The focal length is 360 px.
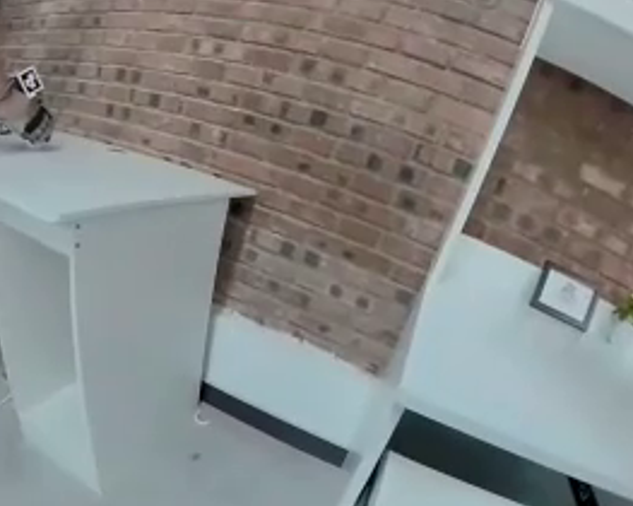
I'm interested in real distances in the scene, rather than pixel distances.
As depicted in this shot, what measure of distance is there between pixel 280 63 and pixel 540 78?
0.637 metres

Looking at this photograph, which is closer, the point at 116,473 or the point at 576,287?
the point at 576,287

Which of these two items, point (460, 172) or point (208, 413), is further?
point (208, 413)

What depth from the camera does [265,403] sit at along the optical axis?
113.5 cm

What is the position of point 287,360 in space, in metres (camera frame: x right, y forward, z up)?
(-0.095, 1.099, -0.329)

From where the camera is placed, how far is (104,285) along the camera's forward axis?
65.4 centimetres

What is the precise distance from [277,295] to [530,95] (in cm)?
85.0

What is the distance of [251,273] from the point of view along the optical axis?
3.622 feet

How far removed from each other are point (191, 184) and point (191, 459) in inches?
31.73

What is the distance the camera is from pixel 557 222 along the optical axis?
777 mm

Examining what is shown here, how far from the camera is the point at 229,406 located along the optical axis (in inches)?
46.40

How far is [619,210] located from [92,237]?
3.635 ft

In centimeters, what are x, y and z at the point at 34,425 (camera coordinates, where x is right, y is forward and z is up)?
(-88.9, 91.2, -47.8)

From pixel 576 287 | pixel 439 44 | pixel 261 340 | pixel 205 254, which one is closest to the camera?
pixel 576 287

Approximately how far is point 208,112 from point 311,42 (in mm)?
348

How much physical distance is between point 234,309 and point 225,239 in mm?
222

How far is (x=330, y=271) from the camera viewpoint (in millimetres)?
1014

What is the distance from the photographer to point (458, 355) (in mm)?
387

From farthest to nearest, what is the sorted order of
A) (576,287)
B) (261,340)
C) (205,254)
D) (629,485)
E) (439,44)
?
(261,340) > (205,254) > (439,44) > (576,287) > (629,485)

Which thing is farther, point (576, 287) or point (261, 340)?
point (261, 340)

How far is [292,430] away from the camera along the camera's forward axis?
43.84 inches

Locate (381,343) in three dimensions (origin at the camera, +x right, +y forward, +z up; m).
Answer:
(0.184, 1.002, -0.255)

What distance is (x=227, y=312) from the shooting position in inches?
45.65
